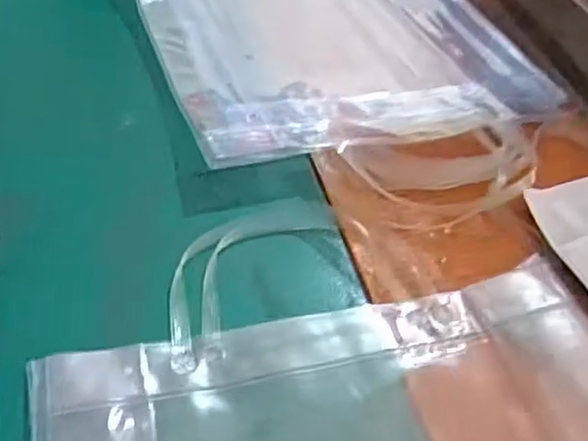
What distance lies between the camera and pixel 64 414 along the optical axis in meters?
0.286

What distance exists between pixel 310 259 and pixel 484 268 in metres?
0.105

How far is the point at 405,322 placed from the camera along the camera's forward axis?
13.82 inches

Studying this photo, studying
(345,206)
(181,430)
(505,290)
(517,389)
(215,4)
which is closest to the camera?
(181,430)

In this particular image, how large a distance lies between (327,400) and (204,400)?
0.193 feet

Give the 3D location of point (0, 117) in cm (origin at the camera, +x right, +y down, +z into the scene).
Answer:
(-34.8, -12.2, 75.3)

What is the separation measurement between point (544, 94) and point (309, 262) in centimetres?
27.1

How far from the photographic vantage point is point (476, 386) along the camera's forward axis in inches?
13.04

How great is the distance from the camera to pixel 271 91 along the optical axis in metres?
0.469

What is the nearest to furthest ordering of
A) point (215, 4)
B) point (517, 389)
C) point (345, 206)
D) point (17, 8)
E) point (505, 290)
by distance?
point (517, 389)
point (505, 290)
point (345, 206)
point (215, 4)
point (17, 8)

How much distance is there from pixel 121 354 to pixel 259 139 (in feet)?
0.533

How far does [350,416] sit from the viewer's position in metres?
0.311

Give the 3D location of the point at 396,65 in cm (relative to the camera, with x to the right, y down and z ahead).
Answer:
(8.5, -12.9, 53.4)

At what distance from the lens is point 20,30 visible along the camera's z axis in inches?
28.32

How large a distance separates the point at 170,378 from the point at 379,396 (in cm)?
10.2

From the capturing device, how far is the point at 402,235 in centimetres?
40.2

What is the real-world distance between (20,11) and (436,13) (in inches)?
17.92

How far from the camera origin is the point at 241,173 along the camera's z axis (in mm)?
417

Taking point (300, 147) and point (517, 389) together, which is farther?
point (300, 147)

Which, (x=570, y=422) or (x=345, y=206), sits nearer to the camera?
(x=570, y=422)

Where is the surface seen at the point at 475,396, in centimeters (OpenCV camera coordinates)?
(9.2, 8.8, 32.8)

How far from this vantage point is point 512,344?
34.3 centimetres

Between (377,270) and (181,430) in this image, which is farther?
(377,270)
